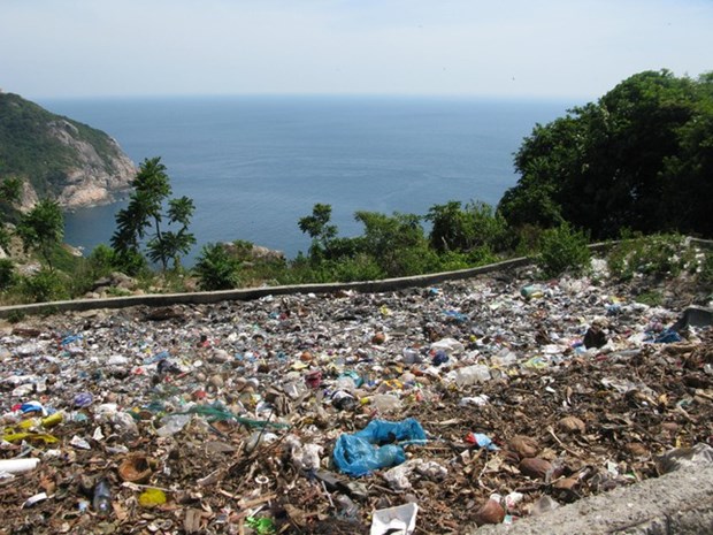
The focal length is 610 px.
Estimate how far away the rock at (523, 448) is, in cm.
351.0
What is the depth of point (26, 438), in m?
3.86
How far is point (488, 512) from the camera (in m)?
2.94
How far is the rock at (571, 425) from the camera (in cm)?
371.7
